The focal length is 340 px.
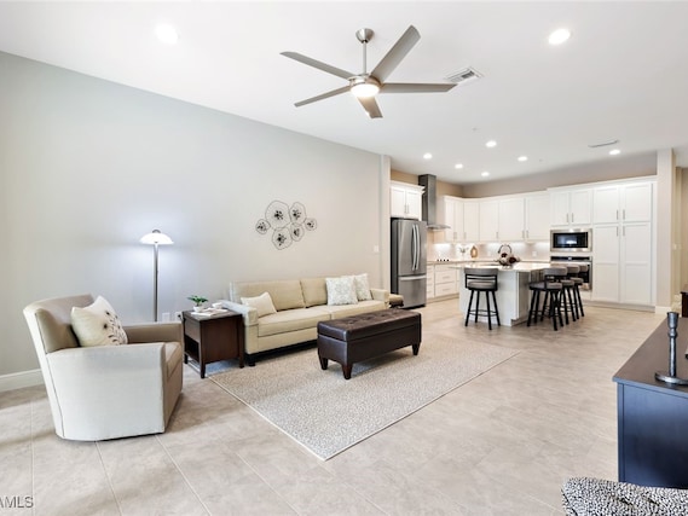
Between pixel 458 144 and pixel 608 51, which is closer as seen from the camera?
pixel 608 51

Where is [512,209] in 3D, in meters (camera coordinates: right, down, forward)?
(4.21, -1.22, 8.74)

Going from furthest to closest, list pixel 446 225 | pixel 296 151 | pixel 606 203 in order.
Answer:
pixel 446 225 > pixel 606 203 > pixel 296 151

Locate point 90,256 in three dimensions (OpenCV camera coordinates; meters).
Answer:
(-2.67, -0.01, 3.54)

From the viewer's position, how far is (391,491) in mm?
1830

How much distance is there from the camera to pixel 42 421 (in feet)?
8.38

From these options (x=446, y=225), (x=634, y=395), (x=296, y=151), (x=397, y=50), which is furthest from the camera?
(x=446, y=225)

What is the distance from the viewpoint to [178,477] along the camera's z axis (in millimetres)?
1923

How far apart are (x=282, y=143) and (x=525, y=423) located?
178 inches

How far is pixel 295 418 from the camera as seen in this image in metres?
2.60

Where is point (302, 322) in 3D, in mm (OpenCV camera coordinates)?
(-514, 793, 4239)

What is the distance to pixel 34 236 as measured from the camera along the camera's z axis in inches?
128

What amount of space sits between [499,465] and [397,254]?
16.9ft

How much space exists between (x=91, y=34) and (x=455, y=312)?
6569 millimetres

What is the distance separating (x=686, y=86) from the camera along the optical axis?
12.7 feet

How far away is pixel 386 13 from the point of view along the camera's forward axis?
262 centimetres

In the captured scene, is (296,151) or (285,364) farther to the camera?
(296,151)

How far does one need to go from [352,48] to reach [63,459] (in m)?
3.73

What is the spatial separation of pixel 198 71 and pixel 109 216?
1.80 meters

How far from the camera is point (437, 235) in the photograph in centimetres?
901

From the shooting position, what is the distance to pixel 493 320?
5.89 m

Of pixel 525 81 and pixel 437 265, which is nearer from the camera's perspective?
pixel 525 81

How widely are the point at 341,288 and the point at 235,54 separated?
3213 millimetres
